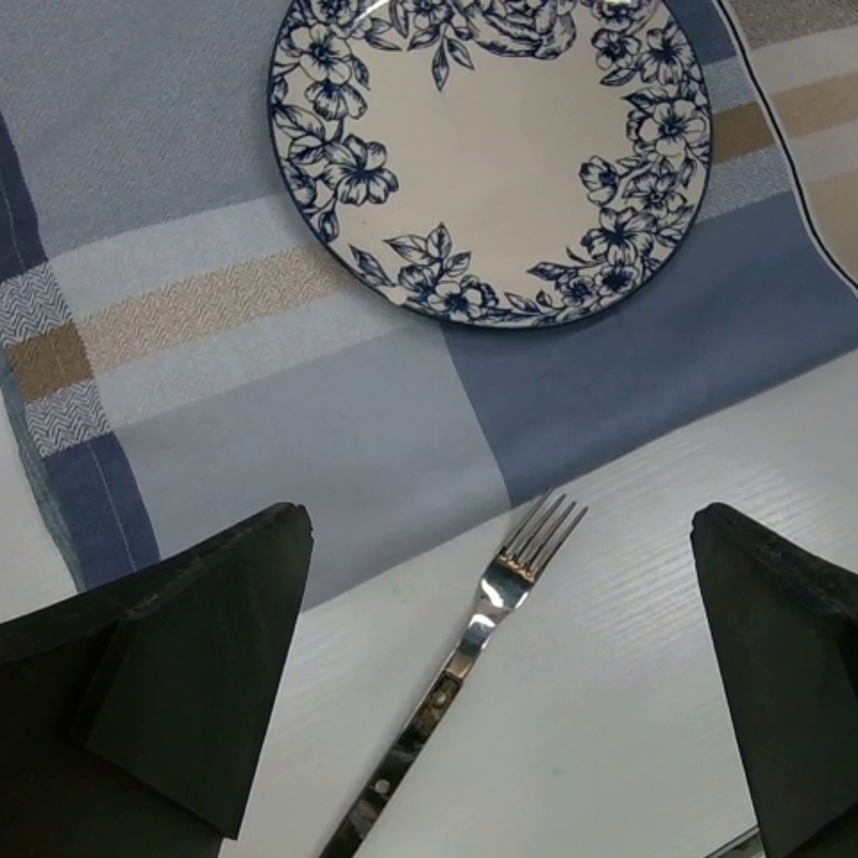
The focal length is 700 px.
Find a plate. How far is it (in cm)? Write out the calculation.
Position in the image: (488, 152)
Edges: (279, 164), (710, 164)
Apparent size = 710 - 279 = 431 px
Real size ≈ 20.9 cm
Depth = focal length × real size / apparent size = 700 × 20.9 / 431 = 33.9 cm
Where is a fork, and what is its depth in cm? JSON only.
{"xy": [488, 617], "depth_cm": 33.5}
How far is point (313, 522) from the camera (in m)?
0.314
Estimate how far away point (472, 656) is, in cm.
32.9
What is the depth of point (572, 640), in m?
0.344
